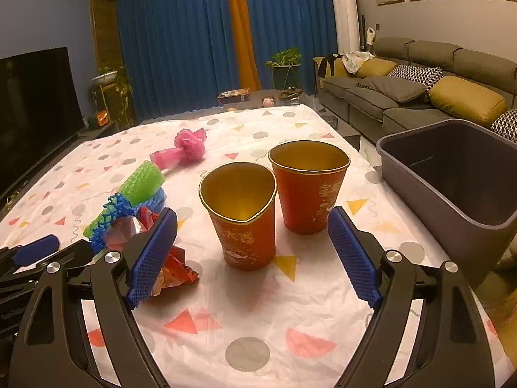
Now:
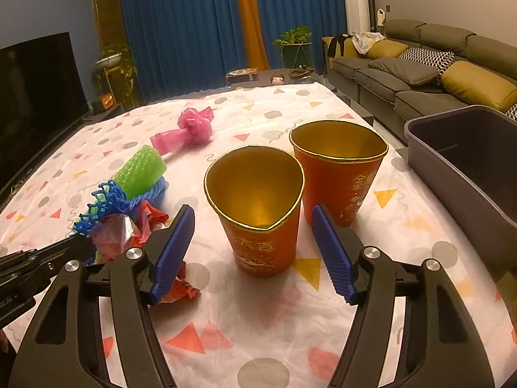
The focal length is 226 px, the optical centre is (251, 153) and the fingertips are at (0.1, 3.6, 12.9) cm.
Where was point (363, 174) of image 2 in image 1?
[328, 183]
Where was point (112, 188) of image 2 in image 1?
[119, 199]
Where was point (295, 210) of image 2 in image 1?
[267, 209]
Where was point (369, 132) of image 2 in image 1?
[335, 149]
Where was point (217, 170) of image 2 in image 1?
[208, 182]
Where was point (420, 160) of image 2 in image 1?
[391, 173]
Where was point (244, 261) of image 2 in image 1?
[231, 255]
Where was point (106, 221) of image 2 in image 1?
[115, 226]
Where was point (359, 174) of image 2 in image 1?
[324, 183]
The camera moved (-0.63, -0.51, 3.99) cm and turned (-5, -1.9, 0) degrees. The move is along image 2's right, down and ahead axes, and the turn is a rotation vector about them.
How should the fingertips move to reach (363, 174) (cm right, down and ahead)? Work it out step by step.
In image 1: (328, 183)
Lens distortion: too large to triangulate
Depth ≈ 14.3 cm
Right of the camera ≈ 7.8 cm
Down from the camera ≈ 1.4 cm
From the fingertips = (right, down, depth) − fingertips = (7.8, 1.4, 14.3) − (0.1, 3.6, 12.9) = (7.7, -2.2, 1.4) cm
Between the fingers? no
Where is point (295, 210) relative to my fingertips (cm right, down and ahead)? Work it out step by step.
In image 1: (267, 209)
Lens distortion: too large to triangulate
Depth ≈ 11.3 cm
Right of the camera ≈ 2.3 cm
Down from the camera ≈ 3.0 cm
From the fingertips = (right, down, depth) − fingertips = (2.3, 3.0, 11.3) − (0.1, 3.6, 12.9) = (2.2, -0.6, -1.6) cm
Between the fingers? maybe
